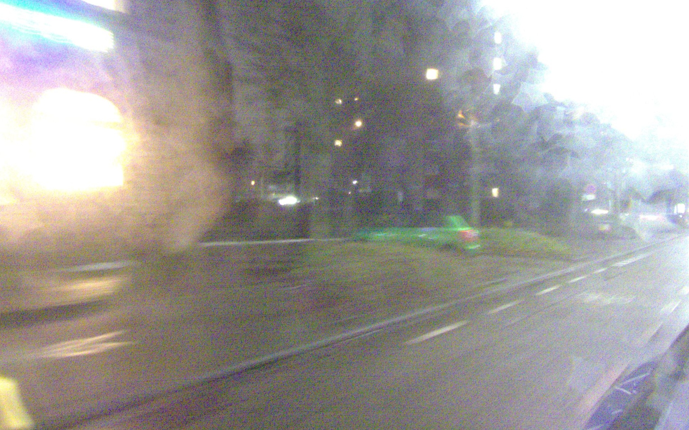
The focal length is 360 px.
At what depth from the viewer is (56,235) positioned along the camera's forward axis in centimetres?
767

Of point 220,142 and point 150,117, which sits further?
point 220,142

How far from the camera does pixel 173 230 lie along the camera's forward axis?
959 cm

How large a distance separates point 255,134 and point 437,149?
94.0 feet

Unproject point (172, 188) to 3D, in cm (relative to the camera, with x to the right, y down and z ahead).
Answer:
(-452, -68, 932)

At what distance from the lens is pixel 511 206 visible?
131 feet

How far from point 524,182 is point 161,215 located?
107 ft

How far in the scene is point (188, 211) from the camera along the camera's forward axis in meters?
11.7

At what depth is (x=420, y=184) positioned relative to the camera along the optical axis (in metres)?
43.4

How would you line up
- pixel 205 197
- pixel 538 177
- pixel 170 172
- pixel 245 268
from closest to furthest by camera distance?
pixel 245 268 → pixel 170 172 → pixel 205 197 → pixel 538 177

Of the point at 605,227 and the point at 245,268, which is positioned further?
the point at 605,227

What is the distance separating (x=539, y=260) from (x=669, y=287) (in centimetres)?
365

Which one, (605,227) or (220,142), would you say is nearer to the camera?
(605,227)

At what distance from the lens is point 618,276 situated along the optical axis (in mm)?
8614

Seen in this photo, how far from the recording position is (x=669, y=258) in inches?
464

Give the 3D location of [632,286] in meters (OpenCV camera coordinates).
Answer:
(5.79, 1.39, 7.29)

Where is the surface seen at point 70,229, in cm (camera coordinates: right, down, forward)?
(-607, 30, 783)

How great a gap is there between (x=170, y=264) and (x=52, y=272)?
2.33 metres

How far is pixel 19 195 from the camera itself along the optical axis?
6.50 metres

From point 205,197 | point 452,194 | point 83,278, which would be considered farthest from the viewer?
point 452,194

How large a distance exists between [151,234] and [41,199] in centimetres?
226

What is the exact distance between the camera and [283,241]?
1360 centimetres

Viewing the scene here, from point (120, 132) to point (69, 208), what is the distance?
205cm
